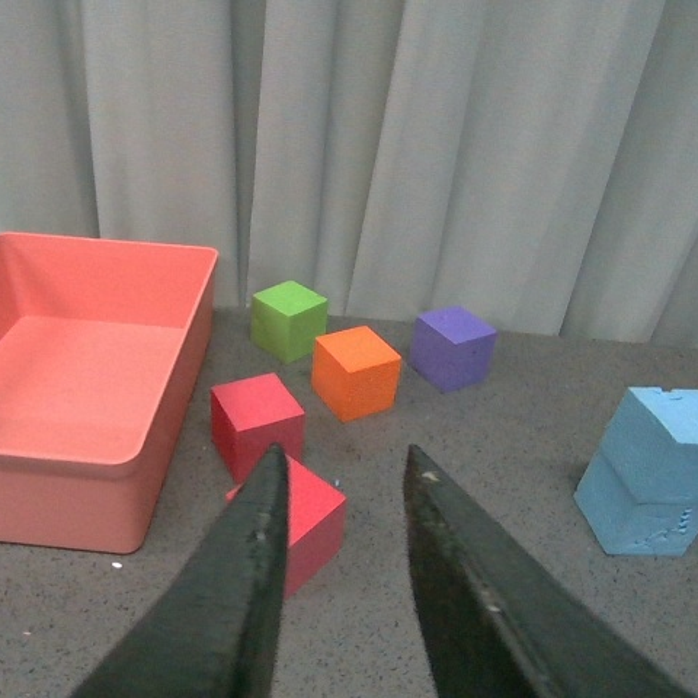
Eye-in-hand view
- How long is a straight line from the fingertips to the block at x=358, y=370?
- 42.4 cm
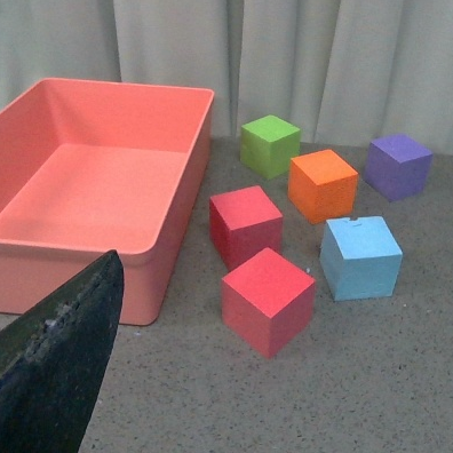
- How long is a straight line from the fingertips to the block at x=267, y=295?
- 29.4 cm
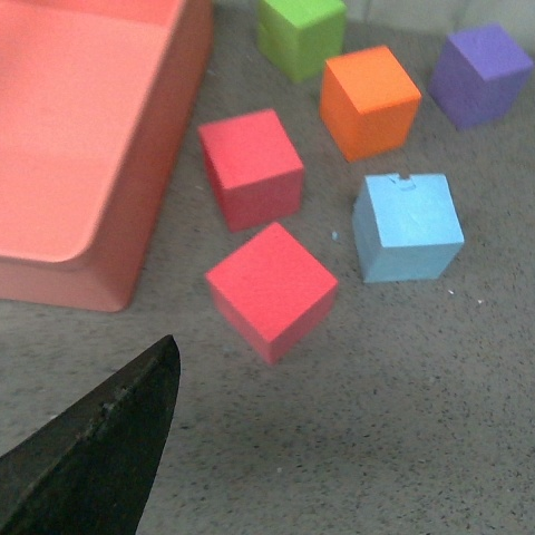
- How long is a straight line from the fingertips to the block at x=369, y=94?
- 30.2 cm
